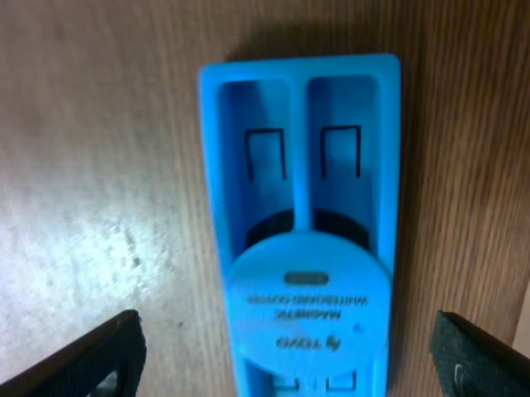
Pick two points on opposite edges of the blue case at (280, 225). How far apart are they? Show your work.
True size: about 5.3 cm
Endpoints: (214, 225), (395, 225)
Size in pixels = 395 - 214 = 181 px
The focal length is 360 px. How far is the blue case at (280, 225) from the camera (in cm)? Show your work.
Distance = focal length * true size / size in pixels = 360 * 5.3 / 181 = 10.5 cm
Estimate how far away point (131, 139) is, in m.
0.121
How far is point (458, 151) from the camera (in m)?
0.117
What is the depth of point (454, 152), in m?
0.117
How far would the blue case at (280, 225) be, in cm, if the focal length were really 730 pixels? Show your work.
Distance = focal length * true size / size in pixels = 730 * 5.3 / 181 = 21.4 cm
